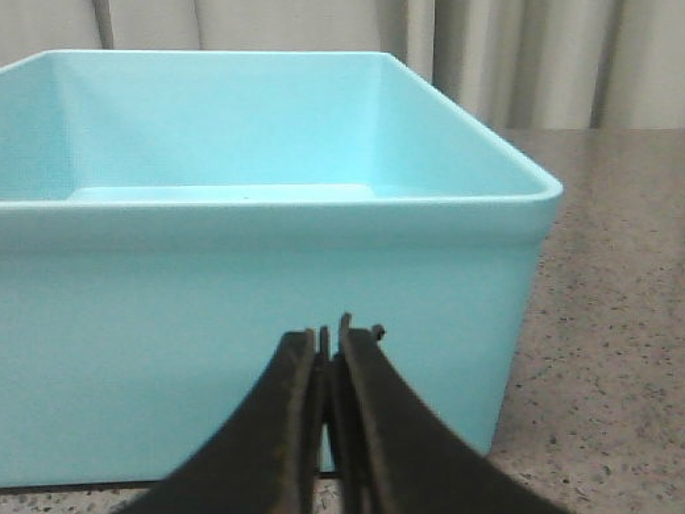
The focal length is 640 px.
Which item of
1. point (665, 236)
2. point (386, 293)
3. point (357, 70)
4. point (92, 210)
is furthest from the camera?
point (357, 70)

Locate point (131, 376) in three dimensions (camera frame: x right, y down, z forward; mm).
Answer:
(-62, 35, 191)

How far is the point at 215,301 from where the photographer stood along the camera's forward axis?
18.1 cm

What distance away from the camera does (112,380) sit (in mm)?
191

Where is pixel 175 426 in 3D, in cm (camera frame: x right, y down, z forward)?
(-5.2, 5.2, 20.3)

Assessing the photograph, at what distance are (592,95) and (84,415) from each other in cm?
63.9

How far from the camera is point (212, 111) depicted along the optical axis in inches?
17.84

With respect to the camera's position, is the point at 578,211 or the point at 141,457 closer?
the point at 141,457

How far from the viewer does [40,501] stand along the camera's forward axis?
20.9 centimetres

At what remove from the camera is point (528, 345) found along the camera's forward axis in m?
0.299

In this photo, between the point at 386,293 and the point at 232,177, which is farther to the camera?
the point at 232,177

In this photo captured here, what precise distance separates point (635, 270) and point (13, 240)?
325 millimetres

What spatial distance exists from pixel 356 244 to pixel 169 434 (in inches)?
3.41

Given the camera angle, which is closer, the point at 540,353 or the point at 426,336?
the point at 426,336

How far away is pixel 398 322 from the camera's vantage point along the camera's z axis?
19.2 centimetres

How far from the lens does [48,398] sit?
0.192 metres

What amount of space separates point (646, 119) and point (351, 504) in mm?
715

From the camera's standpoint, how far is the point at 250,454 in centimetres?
7.6

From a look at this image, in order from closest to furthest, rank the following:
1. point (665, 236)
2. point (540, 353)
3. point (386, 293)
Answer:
point (386, 293)
point (540, 353)
point (665, 236)

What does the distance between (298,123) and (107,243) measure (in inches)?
12.26

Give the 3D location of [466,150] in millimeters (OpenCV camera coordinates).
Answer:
(51, -44, 264)

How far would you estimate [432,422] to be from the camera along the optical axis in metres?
0.086

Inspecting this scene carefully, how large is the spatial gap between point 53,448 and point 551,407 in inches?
7.08
